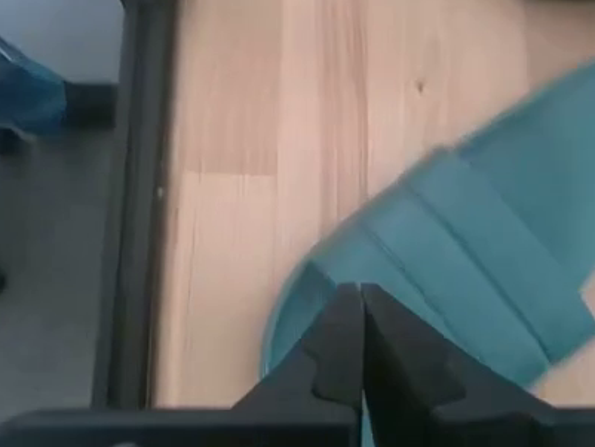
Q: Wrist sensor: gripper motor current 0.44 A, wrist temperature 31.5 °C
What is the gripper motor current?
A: 0.44 A
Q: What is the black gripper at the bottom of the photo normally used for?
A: Grasping and holding objects
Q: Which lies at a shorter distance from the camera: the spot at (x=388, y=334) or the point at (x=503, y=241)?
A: spot at (x=388, y=334)
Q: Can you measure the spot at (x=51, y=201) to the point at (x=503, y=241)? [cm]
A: 96.4
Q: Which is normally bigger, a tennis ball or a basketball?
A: A basketball
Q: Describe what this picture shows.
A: A black gripper reaches over a flat, teal, fabric-like item lying on light wood, with a dark edge and a grey area to the left.
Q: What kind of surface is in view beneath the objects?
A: A light wooden surface
